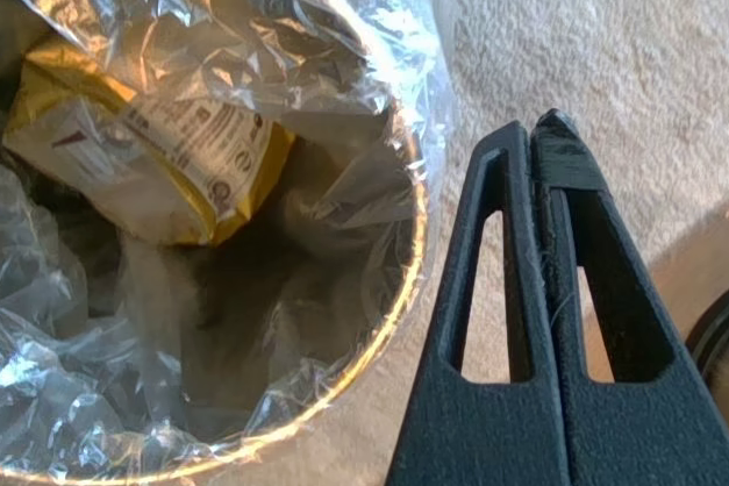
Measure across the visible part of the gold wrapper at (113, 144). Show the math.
True size ≈ 12.9 cm
Opposite edges: (13, 108), (264, 200)
Apparent size = √((264 - 13)² + (200 - 108)²) = 267 px
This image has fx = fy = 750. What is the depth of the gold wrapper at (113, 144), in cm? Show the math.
Distance = focal length × true size / apparent size = 750 × 12.9 / 267 = 36.2 cm
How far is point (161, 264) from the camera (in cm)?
37.6
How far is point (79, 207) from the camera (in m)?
0.379
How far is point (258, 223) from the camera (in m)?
0.420
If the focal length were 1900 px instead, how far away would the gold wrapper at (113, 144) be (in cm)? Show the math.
Distance = focal length × true size / apparent size = 1900 × 12.9 / 267 = 91.8 cm
